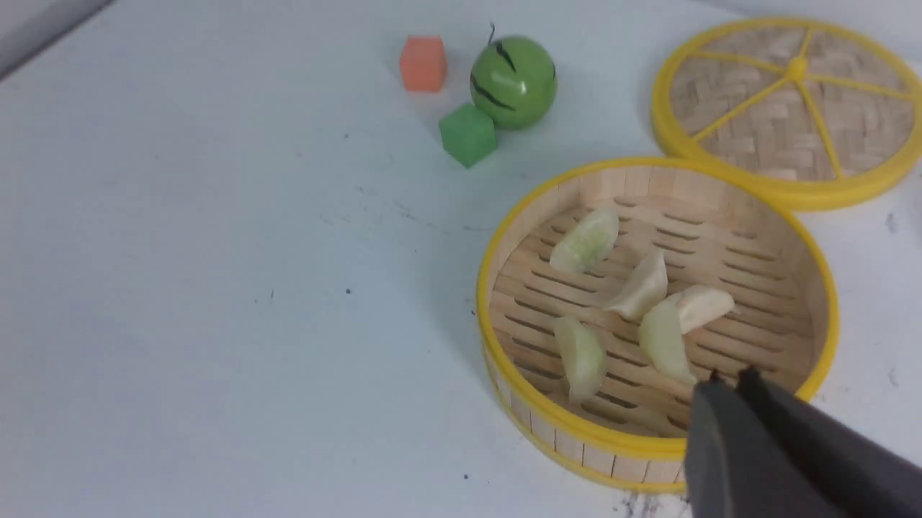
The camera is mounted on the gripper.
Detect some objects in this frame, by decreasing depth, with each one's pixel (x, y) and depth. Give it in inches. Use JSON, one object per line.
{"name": "orange block", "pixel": [423, 61], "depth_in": 24.4}
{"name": "green block", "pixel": [467, 134], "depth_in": 22.0}
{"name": "green toy watermelon", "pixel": [513, 80], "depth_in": 21.3}
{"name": "woven bamboo steamer lid", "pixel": [809, 115], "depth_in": 20.6}
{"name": "yellow bamboo steamer basket", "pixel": [711, 226], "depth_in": 18.7}
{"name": "white dumpling", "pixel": [594, 237], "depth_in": 18.2}
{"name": "white dumpling", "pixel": [646, 286], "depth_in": 16.9}
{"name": "white dumpling", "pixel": [697, 306], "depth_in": 16.3}
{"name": "white dumpling", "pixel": [584, 360], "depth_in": 15.9}
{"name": "white dumpling", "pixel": [660, 333], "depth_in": 15.9}

